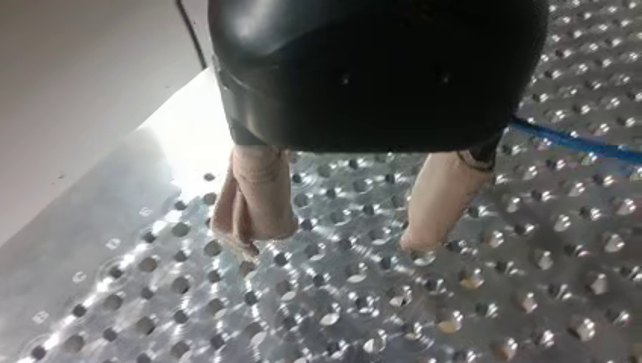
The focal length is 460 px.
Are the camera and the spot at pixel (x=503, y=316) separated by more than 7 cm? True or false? True.
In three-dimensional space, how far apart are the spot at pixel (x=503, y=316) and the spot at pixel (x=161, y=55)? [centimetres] Approximately 155.9 cm.
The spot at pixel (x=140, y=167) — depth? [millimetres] It's roughly 239 mm from the lens.
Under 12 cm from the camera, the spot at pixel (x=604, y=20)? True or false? False.
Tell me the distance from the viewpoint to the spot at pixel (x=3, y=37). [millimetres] 1708 mm or so.
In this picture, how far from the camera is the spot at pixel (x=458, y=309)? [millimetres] About 173 mm.
